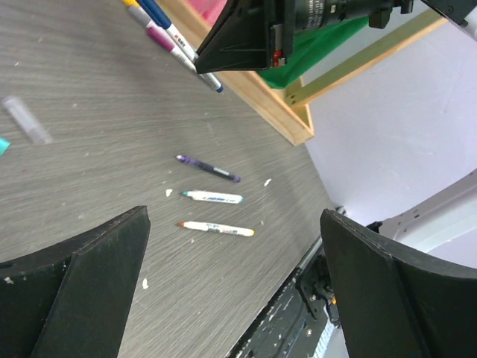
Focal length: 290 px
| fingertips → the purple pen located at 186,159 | 9.5 in |
